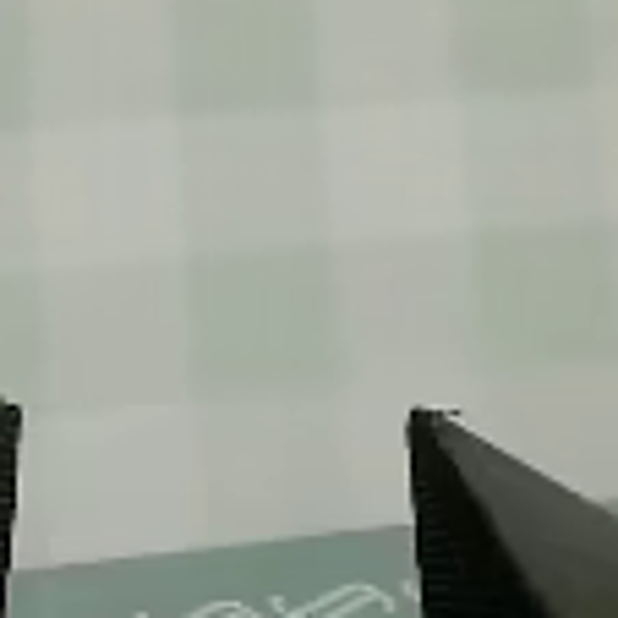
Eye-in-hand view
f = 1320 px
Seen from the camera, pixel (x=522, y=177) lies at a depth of 365 mm.
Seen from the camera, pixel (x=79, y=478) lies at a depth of 337 mm.
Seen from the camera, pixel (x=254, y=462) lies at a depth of 345 mm.
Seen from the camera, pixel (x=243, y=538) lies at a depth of 342 mm.
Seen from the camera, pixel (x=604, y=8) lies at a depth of 374 mm.
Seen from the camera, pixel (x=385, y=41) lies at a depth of 363 mm.
